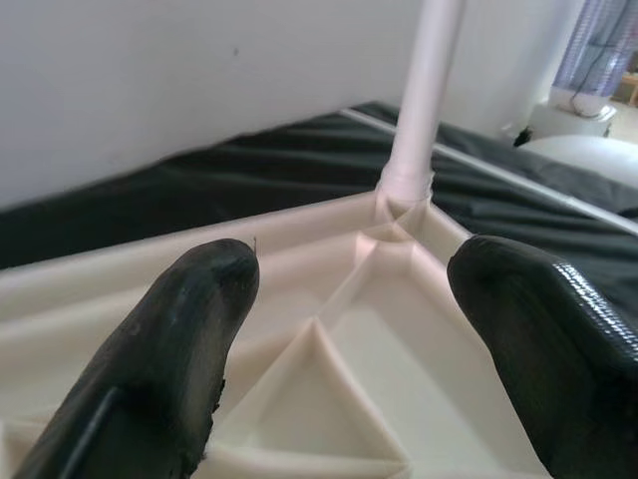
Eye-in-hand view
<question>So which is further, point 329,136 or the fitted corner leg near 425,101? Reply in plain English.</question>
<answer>That's point 329,136.</answer>
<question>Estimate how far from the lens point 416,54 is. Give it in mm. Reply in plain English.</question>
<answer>Roughly 306 mm from the viewpoint.</answer>
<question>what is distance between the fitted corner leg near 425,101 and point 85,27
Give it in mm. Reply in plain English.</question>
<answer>Somewhere around 298 mm.</answer>
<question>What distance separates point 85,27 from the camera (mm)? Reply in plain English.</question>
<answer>That's 351 mm.</answer>
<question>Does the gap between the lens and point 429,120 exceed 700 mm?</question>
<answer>No</answer>
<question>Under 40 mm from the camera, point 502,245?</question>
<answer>No</answer>
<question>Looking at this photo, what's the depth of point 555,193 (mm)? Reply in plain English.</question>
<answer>The depth is 525 mm.</answer>
